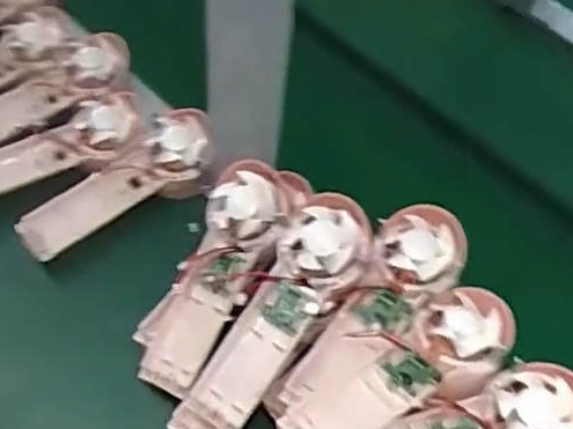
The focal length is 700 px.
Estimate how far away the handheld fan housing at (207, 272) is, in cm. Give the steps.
Endpoints: (270, 166), (154, 386)
True size ≈ 18.0 cm
Size in the image = √((270 - 154)² + (386 - 166)²) = 249 px
Depth = focal length · true size / size in the image = 700 · 18.0 / 249 = 50.6 cm
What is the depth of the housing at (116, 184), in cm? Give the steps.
Endpoints: (13, 228), (210, 138)
True size ≈ 17.8 cm
Size in the image = √((210 - 13)² + (228 - 138)²) = 217 px
Depth = focal length · true size / size in the image = 700 · 17.8 / 217 = 57.4 cm
